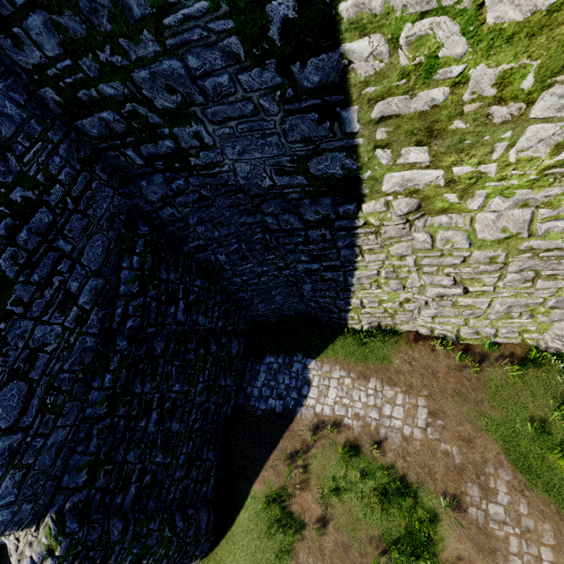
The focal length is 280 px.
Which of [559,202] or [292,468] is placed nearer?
[559,202]

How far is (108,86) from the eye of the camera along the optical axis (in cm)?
504

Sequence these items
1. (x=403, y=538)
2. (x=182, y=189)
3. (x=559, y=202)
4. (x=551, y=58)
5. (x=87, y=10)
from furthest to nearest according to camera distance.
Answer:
(x=403, y=538) → (x=182, y=189) → (x=559, y=202) → (x=87, y=10) → (x=551, y=58)

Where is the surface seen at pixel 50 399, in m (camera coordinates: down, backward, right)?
(2.58, -6.18, -5.07)

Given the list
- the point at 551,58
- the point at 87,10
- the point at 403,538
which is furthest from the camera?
the point at 403,538

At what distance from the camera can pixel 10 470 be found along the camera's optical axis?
18.4ft

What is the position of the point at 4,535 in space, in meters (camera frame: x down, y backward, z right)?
(5.15, -5.73, -5.64)

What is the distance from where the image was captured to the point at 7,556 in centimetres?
1201

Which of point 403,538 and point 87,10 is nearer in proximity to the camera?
point 87,10

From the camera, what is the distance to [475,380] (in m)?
8.49

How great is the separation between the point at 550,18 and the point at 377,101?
1870 mm

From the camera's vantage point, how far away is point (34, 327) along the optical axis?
5836 mm

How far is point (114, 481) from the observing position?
23.5 feet

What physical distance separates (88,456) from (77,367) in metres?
2.16

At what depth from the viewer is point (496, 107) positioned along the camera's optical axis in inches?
154

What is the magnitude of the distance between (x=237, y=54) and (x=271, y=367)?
9.50m

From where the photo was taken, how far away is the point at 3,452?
5496mm

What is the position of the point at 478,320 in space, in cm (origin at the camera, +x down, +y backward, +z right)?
(111, -815, 567)

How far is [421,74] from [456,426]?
887 centimetres

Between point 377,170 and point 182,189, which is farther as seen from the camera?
point 182,189

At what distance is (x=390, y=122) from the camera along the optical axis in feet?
14.5

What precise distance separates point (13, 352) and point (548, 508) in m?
12.6

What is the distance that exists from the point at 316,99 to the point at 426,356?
27.2 feet
